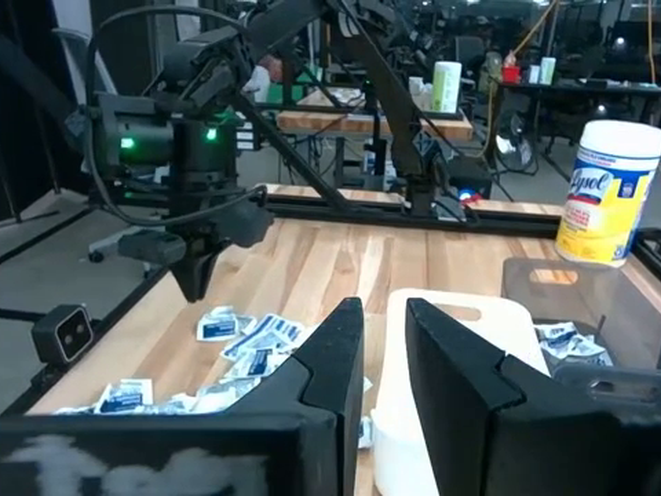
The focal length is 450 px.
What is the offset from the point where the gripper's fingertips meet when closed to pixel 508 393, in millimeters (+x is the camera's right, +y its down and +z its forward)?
(9, 3, -46)

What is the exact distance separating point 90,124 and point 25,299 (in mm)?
2217

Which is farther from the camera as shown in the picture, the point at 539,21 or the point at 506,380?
the point at 539,21

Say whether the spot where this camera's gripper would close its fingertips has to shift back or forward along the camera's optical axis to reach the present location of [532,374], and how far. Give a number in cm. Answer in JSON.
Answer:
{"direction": "back", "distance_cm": 4.1}

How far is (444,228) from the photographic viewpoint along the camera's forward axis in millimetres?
804

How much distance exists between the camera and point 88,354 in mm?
494

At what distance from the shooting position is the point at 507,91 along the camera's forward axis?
3602 mm

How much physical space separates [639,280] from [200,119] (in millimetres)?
664

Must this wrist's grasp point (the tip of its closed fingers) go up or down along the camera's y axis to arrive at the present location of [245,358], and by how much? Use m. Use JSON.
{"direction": "down", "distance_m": 0.101}

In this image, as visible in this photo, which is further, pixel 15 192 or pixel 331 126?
pixel 15 192

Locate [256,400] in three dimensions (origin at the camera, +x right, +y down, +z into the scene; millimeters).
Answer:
(-10, 21, 61)

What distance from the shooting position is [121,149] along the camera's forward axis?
0.40 m

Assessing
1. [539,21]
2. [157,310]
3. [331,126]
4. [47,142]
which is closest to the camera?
[157,310]

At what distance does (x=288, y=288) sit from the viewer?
0.63 meters

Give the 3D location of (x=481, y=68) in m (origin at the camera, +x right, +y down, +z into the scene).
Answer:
(1.404, -1.668, 4.044)

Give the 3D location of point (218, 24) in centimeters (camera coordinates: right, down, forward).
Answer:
(-10.8, -21.7, 43.4)

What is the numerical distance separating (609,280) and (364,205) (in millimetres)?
456

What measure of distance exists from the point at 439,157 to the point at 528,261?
299 mm

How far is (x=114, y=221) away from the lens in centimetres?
299.8

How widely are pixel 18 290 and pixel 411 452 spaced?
8.233 ft

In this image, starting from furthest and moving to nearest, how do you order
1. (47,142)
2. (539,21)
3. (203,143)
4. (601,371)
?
(539,21) > (47,142) > (203,143) > (601,371)

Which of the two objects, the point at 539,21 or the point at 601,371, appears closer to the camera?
the point at 601,371

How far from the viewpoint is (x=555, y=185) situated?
11.247ft

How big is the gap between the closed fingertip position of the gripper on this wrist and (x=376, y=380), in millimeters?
378

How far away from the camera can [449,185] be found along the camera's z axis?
0.87m

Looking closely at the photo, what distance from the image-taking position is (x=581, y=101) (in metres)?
3.63

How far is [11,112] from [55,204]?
67.1cm
